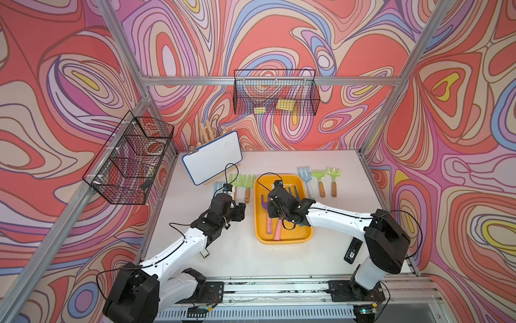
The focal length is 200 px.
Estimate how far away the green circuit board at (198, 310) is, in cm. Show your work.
True span: about 8.7 cm
Edge pixels: (187, 313), (209, 308)
Apparent span = sqrt((209 - 187)^2 + (313 - 308)^2) = 23 px
Distance from the camera = focal length * true span / apparent span = 200 * 8.7 / 23 = 75.7 cm
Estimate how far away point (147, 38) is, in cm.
78.9
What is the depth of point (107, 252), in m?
0.726
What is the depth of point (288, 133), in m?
1.176
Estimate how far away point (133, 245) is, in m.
0.861
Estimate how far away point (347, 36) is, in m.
0.802
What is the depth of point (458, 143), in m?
0.660
